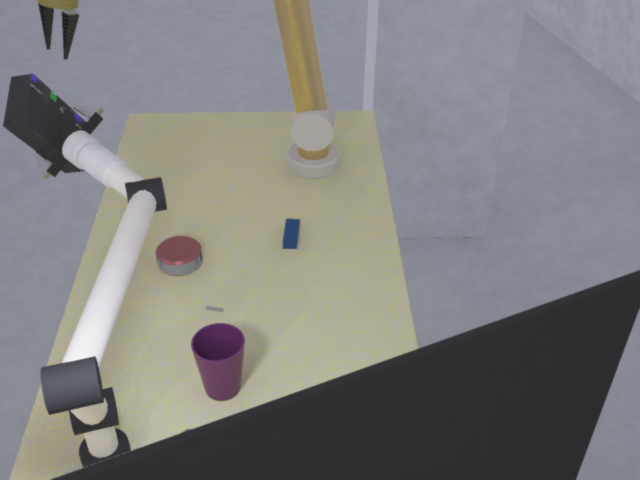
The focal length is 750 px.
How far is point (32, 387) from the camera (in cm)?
231.9
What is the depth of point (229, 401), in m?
1.167
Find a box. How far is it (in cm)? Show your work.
Position in the image: (40, 118)
Edge pixels: (9, 92), (65, 139)
Size in the image = sqrt((65 - 9)^2 + (139 - 92)^2) = 73 px
True size: about 11.8 cm
Distance = focal length * true size / size in the image = 750 * 11.8 / 73 = 121.2 cm
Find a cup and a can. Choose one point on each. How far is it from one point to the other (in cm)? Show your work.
Cup: pixel (219, 347), depth: about 117.8 cm
Can: pixel (179, 255), depth: about 138.8 cm
Gap across the image: about 17.2 cm
Depth gap = 138.8 - 117.8 = 21.0 cm
Straight-line distance = sqrt(gap across the image^2 + depth gap^2) = sqrt(17.2^2 + 21.0^2) = 27.1 cm
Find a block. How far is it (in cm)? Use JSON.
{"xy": [291, 233], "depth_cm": 147.5}
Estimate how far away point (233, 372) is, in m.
1.127
